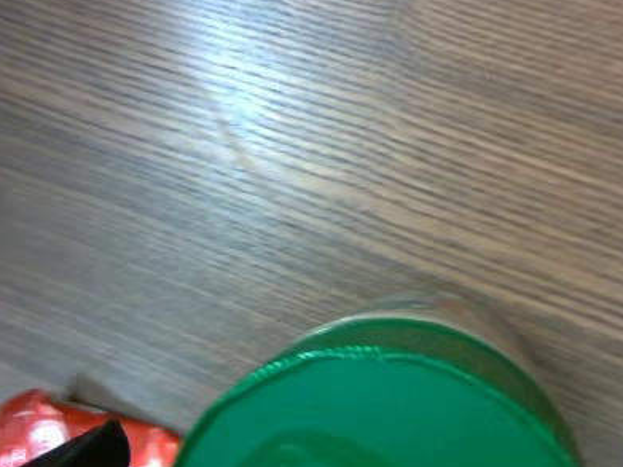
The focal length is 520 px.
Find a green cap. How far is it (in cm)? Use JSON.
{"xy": [362, 450], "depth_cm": 7.2}
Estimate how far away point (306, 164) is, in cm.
16.0
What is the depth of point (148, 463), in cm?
16.0
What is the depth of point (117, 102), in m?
0.171
